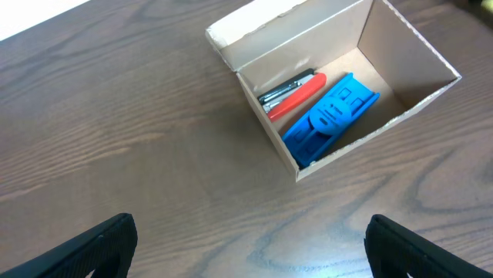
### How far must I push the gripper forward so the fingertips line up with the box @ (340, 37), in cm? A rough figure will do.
29

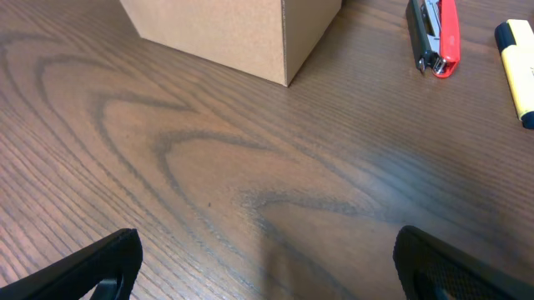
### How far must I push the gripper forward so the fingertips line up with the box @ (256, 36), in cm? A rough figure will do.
16

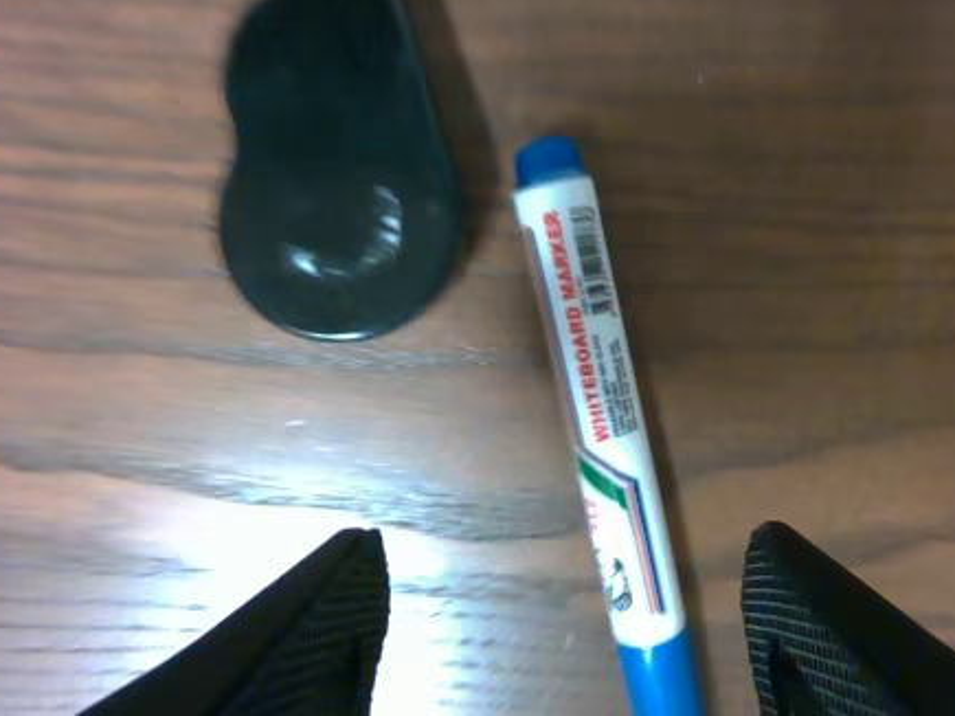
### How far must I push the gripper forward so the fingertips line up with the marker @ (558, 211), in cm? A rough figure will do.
6

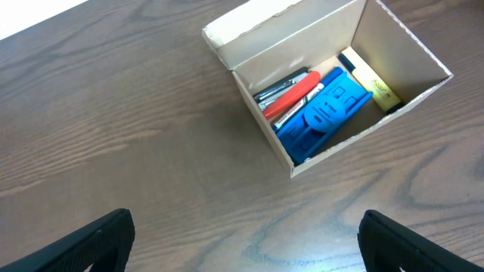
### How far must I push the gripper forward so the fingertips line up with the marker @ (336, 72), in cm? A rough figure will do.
29

